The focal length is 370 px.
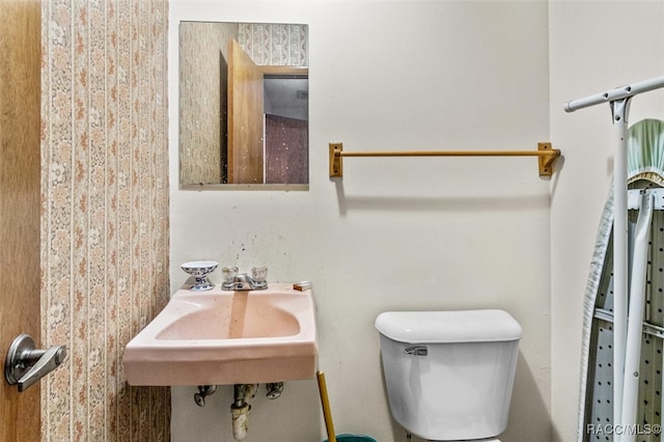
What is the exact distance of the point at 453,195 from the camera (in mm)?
1332

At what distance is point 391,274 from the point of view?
1317 mm

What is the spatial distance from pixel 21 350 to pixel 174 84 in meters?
1.03

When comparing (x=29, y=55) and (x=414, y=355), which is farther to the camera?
(x=414, y=355)

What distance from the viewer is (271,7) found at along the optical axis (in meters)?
1.29

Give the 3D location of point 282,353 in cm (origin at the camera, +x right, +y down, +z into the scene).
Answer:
(-11, 30, 83)

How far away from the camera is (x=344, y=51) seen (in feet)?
4.31

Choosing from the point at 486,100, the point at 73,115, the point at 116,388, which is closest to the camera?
the point at 73,115

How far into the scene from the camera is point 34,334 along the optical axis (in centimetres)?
52

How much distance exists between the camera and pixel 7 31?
473mm

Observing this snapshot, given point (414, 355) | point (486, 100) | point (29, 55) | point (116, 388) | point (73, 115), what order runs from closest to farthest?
point (29, 55) → point (73, 115) → point (116, 388) → point (414, 355) → point (486, 100)

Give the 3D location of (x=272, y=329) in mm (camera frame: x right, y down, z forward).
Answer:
(-189, 343, 1161)

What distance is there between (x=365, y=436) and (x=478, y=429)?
1.25ft

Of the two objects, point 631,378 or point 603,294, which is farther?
point 603,294

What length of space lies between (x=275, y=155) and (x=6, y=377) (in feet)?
3.14

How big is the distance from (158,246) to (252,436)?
2.44ft

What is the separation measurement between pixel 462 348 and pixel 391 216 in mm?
487

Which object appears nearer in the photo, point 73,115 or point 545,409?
point 73,115

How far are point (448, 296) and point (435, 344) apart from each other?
0.25 m

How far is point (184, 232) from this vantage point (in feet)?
4.19

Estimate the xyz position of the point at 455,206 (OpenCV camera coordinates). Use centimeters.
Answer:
(45, -5, 133)

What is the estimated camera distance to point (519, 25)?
1.35 m

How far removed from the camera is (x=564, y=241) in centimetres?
126
